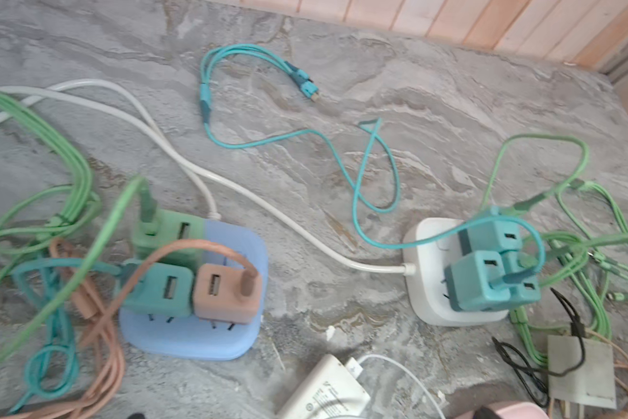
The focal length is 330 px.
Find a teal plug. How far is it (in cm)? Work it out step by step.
Location: (471, 293)
Opposite edges: (472, 251), (481, 310)
Apparent size = √((481 − 472)² + (310 − 251)²) = 60 px
Physical size ≈ 4.6 cm
Depth = focal length × physical size / apparent size = 330 × 4.6 / 60 = 25.3 cm
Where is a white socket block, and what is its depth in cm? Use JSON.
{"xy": [432, 255], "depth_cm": 31.1}
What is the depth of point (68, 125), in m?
0.29
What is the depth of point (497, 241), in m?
0.28
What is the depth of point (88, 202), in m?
0.26
